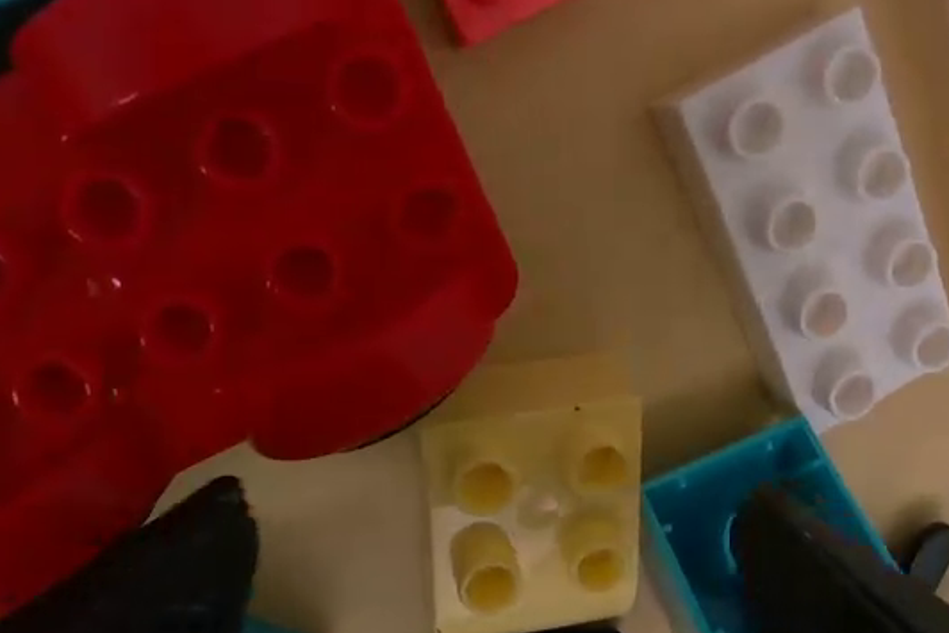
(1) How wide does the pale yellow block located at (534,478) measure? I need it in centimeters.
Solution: 3.1 cm
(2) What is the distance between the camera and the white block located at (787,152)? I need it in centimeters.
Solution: 11.0 cm
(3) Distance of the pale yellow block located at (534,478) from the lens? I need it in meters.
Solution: 0.101 m
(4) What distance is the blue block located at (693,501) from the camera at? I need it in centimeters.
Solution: 11.8 cm
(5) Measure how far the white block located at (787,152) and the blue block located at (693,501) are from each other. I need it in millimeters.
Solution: 60 mm
